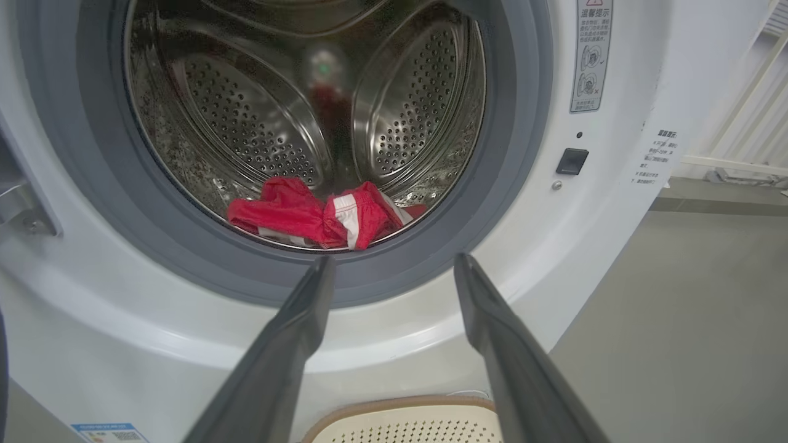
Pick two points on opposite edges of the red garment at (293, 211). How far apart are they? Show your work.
Real size ≈ 20.8 cm
Edges: (229, 207), (413, 219)
Size in the image = √((413 − 229)² + (219 − 207)²) = 184 px
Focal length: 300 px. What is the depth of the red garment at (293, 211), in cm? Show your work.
Distance from the camera = focal length × real size ÷ size in the image = 300 × 20.8 ÷ 184 = 33.9 cm
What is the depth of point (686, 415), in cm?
58.8
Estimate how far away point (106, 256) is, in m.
0.23
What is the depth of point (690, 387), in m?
0.64
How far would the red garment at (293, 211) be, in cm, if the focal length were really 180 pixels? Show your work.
Distance from the camera = focal length × real size ÷ size in the image = 180 × 20.8 ÷ 184 = 20.3 cm
